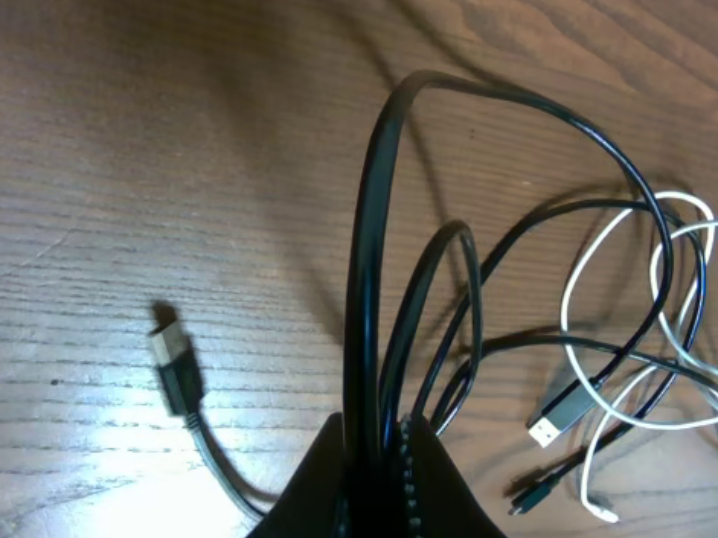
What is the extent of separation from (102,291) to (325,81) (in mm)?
107

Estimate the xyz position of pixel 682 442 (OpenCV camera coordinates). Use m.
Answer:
(0.222, 0.119, 0.327)

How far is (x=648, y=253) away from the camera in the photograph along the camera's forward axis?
270mm

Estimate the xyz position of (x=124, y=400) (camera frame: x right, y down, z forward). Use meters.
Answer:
(-0.085, 0.048, 0.183)

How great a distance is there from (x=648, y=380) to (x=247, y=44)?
29.0cm

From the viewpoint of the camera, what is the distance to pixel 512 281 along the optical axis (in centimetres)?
23.7

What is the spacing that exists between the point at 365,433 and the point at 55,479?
0.512 feet

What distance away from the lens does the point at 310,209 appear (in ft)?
0.628

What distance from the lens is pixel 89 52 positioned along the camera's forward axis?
0.154 m

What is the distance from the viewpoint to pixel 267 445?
0.686 feet

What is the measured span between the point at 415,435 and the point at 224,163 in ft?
0.419

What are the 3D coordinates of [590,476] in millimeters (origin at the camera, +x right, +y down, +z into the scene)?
(143, 128, 297)

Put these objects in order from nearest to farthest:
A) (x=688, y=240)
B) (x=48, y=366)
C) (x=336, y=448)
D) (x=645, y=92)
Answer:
(x=336, y=448)
(x=48, y=366)
(x=645, y=92)
(x=688, y=240)

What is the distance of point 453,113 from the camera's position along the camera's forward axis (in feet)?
0.669

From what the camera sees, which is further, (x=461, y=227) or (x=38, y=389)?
(x=461, y=227)

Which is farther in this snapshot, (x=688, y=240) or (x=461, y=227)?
(x=688, y=240)

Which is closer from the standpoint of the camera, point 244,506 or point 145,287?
point 145,287

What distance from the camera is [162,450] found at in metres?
0.193

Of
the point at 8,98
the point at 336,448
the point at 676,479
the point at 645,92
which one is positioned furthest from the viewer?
the point at 676,479

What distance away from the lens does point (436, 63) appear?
0.196m

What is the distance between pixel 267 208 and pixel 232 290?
3.4 cm

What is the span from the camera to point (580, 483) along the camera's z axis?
29.5 cm

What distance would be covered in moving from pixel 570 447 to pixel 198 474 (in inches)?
8.15
